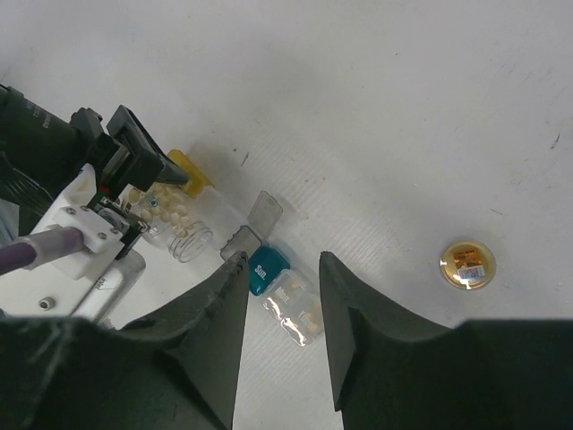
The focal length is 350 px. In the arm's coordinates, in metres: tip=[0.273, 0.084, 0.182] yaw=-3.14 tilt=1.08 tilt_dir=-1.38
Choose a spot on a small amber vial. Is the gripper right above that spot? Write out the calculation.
Small amber vial: pixel (468, 262)
Where the gripper would land: (349, 268)
Gap right in the picture ~ 0.092 m
Gap up in the picture ~ 0.004 m
Picture right, in the arm's axes = (cos(yaw), sin(yaw)) = (cos(-3.14), sin(-3.14)) = (-1.000, -0.002)
Picture up, in the arm's axes = (-sin(yaw), cos(yaw)) = (0.002, -1.000)
Move = gap right * picture right + gap up * picture up = 0.092 * (-1.000, -0.002) + 0.004 * (0.002, -1.000) = (-0.092, -0.004) m
Goal = tip + move = (0.273, 0.084) + (-0.092, -0.004) = (0.181, 0.080) m
Distance to move = sqrt((-0.092)**2 + (-0.004)**2) = 0.092 m
Lined up (within 0.02 m)? 0.092 >= 0.02, so no
